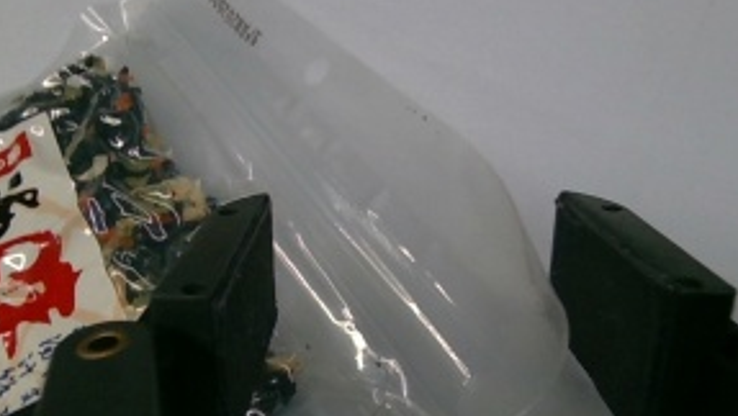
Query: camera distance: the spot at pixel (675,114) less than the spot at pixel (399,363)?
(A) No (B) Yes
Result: A
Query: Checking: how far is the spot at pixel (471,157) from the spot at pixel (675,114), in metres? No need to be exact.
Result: 0.05 metres.
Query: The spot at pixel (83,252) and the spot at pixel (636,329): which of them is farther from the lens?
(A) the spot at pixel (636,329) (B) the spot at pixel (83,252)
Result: B
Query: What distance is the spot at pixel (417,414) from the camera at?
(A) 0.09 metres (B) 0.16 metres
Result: A
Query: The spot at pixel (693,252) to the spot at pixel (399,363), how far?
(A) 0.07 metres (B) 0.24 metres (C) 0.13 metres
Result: A
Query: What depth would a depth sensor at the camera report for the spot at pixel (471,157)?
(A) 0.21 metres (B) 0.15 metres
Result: B
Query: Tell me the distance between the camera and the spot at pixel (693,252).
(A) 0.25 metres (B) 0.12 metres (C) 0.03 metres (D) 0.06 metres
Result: B
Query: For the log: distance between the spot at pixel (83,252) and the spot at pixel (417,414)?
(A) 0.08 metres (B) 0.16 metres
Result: A
